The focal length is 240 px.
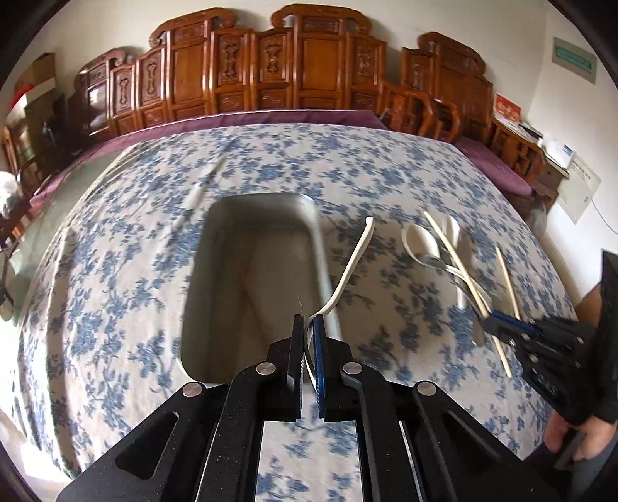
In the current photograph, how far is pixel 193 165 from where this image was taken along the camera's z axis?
424mm

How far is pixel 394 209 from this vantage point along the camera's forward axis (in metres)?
0.355

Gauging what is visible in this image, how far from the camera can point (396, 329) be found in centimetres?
23.1

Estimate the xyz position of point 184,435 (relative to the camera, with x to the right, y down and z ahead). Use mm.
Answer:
(-34, 48, 46)

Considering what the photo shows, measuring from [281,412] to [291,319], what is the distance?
16.6 cm

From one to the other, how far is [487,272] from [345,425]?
0.296 metres

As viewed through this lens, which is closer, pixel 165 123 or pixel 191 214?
pixel 191 214

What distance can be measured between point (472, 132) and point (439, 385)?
162.4cm

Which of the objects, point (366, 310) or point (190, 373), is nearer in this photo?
point (190, 373)

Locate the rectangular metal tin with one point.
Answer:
[321,247]

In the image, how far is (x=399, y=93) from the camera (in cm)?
79.2

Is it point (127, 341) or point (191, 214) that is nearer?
point (127, 341)

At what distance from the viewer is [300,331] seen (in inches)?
4.22

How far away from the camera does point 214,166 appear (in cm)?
41.2

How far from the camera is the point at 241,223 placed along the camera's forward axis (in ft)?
0.963

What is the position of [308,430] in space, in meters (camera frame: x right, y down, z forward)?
(0.000, 0.143, 0.166)

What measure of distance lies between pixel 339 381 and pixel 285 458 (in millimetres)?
143

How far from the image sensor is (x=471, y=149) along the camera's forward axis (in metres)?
0.906

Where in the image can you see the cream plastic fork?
[349, 266]
